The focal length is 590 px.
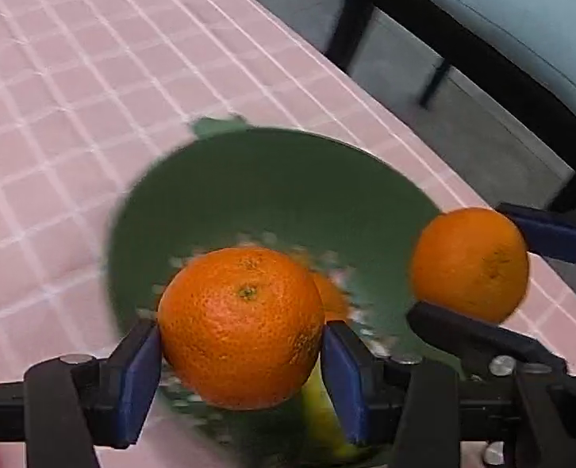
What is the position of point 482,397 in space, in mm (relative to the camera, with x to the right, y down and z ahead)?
(34, 28, 96)

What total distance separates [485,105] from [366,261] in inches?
42.59

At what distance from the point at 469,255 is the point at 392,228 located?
16.9cm

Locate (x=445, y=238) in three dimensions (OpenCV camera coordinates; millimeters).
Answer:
(52, 2, 192)

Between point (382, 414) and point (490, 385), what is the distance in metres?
0.020

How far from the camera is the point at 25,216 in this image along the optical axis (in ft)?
1.138

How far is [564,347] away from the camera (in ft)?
1.326

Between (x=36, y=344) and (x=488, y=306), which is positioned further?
(x=36, y=344)

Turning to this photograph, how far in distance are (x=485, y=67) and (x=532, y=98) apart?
0.067 m

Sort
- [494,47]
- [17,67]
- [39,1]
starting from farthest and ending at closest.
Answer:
1. [494,47]
2. [39,1]
3. [17,67]

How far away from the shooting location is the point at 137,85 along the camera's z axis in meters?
0.447

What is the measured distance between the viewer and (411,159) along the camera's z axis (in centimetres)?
48.4

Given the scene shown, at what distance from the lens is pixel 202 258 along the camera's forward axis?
0.505ft

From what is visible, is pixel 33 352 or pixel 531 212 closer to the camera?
pixel 531 212

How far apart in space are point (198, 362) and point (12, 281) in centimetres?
22.5

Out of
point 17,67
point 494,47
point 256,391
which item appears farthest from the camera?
point 494,47

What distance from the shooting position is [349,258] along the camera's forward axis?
0.378 meters

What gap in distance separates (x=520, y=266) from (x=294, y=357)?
9.2cm

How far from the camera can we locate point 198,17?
52.4 centimetres

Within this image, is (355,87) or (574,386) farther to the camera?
(355,87)

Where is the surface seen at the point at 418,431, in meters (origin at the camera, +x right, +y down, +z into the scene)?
(0.019, 0.028, 0.080)

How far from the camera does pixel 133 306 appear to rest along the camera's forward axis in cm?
29.0

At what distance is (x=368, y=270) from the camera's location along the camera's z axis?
372 millimetres
